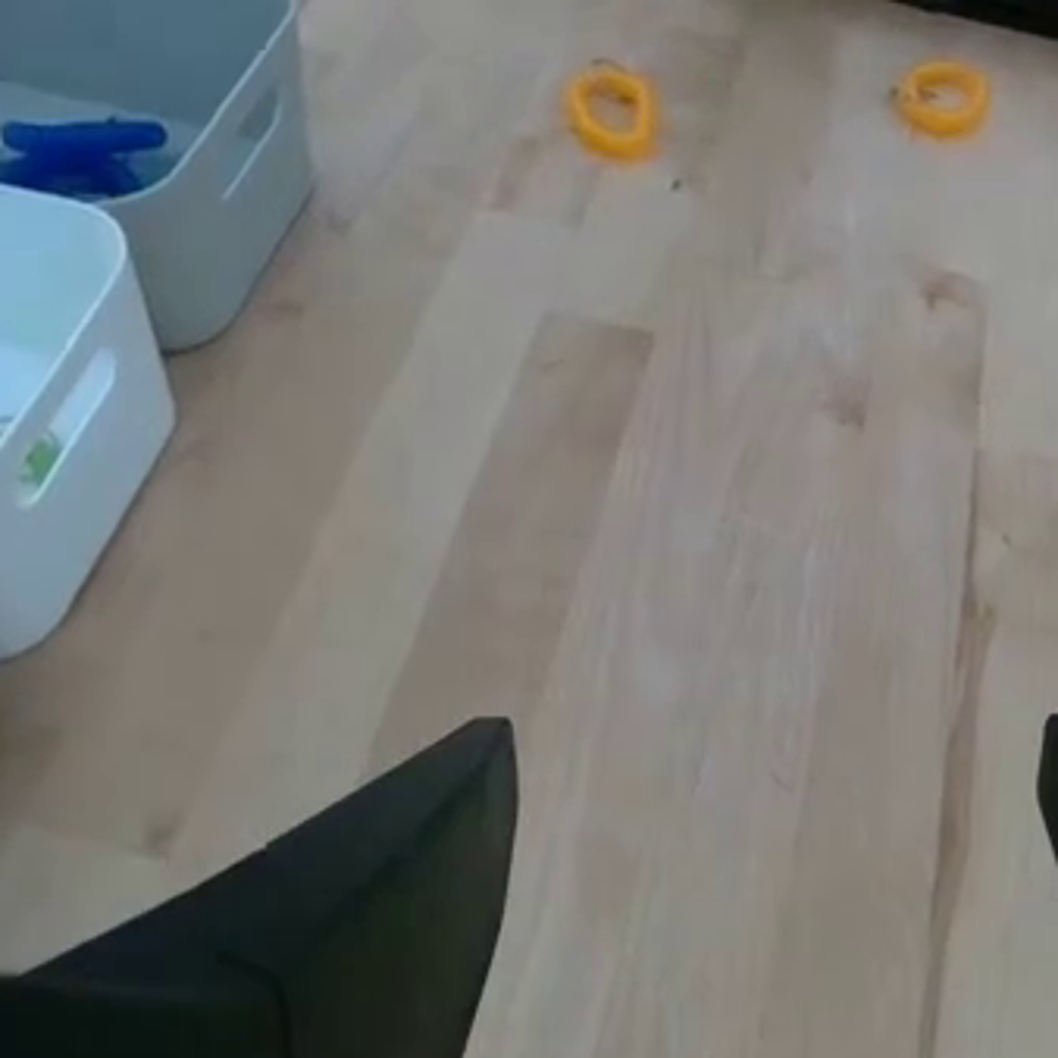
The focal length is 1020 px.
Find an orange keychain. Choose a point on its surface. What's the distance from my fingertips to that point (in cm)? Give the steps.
Where the fingertips would meet: pixel (768, 751), depth ≈ 11.0 cm
Orange keychain: pixel (934, 120), depth ≈ 50.7 cm
Forward = object depth − fingertip depth = 50.7 − 11.0 = 39.7 cm
Right of the fingertips ≈ 12.0 cm
Down from the fingertips ≈ -24.7 cm
Straight-line distance = √(forward² + right² + down²) = √(39.7² + 12.0² + (-24.7)²) = 48.3 cm
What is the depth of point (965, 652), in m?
0.36
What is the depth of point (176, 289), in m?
0.37
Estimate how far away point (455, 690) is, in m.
0.34
